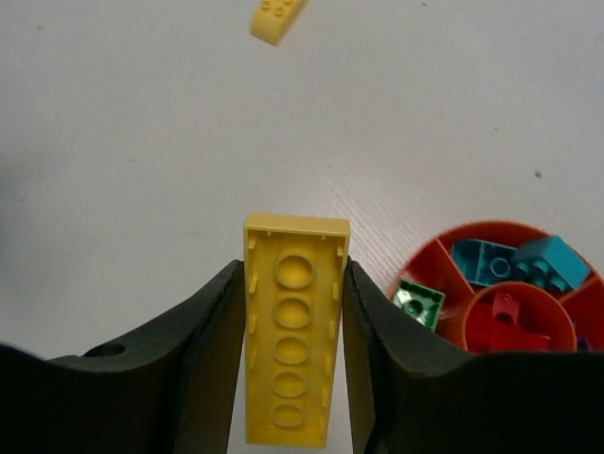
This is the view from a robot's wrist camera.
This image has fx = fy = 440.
Using depth, how far is pixel (567,218) from pixel (586,176)?
[A] 21 millimetres [B] 10 millimetres [C] 94 millimetres [D] 45 millimetres
[D]
Using depth, how far is pixel (336,339) from pixel (133,228)?
[A] 308 millimetres [B] 651 millimetres
[A]
Using depth, how far is pixel (573,63) from pixel (592,317)?
[A] 265 millimetres [B] 429 millimetres
[A]
In this image, is pixel (573,63) over 210 millimetres away from the camera?
[A] No [B] Yes
[B]
Camera distance of pixel (313,337)?
[A] 285 millimetres [B] 147 millimetres
[B]
In terms of distance from the camera, does pixel (336,339) exceed pixel (586,176)?
[A] Yes [B] No
[B]
Tell me whether pixel (133,228) is closer to the camera than pixel (592,317).
[A] No [B] Yes
[A]
